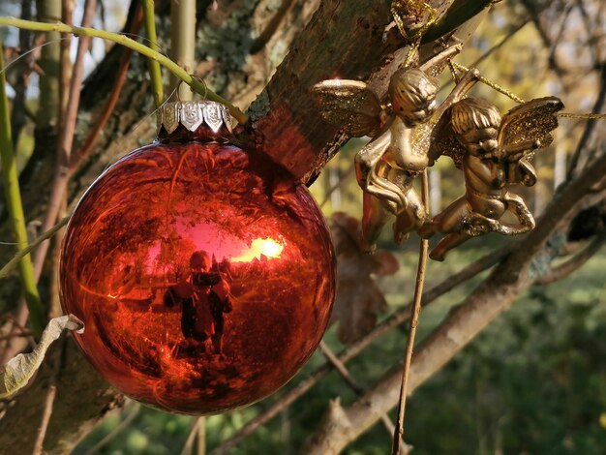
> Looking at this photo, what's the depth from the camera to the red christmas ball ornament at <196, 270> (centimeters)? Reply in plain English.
The estimated depth of the red christmas ball ornament at <196, 270> from the camera is 27.3 cm.
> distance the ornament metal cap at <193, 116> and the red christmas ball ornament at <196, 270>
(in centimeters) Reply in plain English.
The distance of the ornament metal cap at <193, 116> from the red christmas ball ornament at <196, 270> is about 4.8 cm.
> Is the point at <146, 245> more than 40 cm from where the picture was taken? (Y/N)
N
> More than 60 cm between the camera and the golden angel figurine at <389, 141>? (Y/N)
N
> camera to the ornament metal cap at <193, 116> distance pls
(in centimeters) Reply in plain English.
The distance between the lens and the ornament metal cap at <193, 116> is 29.8 cm.
